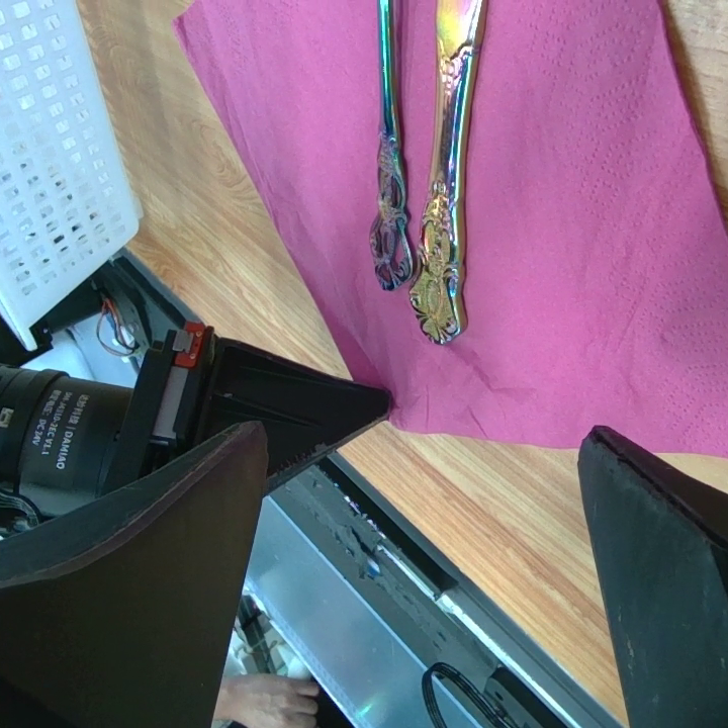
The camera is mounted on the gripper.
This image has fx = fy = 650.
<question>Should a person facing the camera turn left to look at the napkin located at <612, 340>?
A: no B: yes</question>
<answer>B</answer>
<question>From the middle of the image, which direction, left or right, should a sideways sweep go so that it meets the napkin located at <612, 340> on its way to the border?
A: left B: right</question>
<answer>B</answer>
